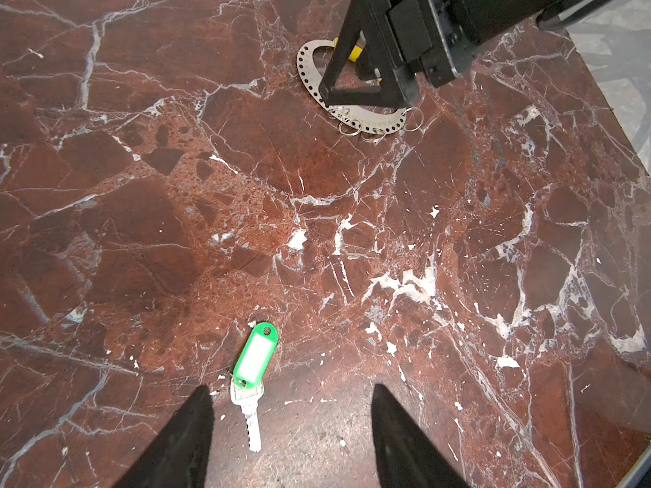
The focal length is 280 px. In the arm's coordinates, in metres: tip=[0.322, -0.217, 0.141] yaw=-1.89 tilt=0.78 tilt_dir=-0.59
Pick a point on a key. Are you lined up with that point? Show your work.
Key: pixel (244, 396)
Spot straight below the gripper: (246, 360)
Offset right in the image ≈ 0.001 m
Offset up in the image ≈ -0.024 m
Image right, in the arm's axes = (cos(yaw), sin(yaw)) = (cos(-1.89), sin(-1.89)) = (-0.314, -0.949)
Image up, in the arm's axes = (-sin(yaw), cos(yaw)) = (0.949, -0.314)
Move = offset right * image right + offset up * image up = 0.001 * (-0.314, -0.949) + (-0.024) * (0.949, -0.314) = (-0.023, 0.007) m
Target = tip + move = (0.322, -0.217) + (-0.023, 0.007) = (0.299, -0.210) m
Length of the move = sqrt((-0.023)^2 + 0.007^2) = 0.024 m
Lined up (within 0.02 m)? 0.024 >= 0.02, so no
